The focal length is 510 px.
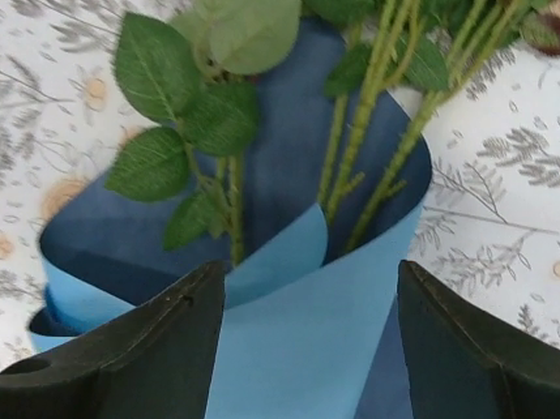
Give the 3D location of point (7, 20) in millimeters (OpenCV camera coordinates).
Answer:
(-152, -106, 294)

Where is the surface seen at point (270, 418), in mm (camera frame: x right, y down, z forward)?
(-3, 82, 202)

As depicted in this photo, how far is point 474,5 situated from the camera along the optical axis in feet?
0.75

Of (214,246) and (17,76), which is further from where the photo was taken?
(17,76)

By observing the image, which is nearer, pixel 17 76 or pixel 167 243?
pixel 167 243

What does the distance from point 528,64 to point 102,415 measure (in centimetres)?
24.7

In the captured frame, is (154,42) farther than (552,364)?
Yes

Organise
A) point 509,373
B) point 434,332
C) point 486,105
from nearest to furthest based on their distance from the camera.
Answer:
point 509,373 < point 434,332 < point 486,105

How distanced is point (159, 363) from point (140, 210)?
185mm

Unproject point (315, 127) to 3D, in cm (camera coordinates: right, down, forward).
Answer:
(1.8, -4.2, 26.2)

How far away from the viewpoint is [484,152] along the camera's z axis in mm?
251

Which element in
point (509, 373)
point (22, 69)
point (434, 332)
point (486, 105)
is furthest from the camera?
point (22, 69)

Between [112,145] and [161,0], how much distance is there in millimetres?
82

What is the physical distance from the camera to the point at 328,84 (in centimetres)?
24.0

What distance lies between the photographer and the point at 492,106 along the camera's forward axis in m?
0.25

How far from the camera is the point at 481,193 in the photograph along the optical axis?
0.25 metres

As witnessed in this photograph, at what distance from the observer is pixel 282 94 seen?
0.26 m

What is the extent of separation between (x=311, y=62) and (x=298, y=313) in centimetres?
13.4

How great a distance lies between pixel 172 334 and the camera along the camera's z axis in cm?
9.9

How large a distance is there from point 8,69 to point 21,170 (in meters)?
0.06

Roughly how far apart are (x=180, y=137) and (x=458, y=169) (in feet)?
0.45

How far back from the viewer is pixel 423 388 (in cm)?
11.1

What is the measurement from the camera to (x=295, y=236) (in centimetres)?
23.0
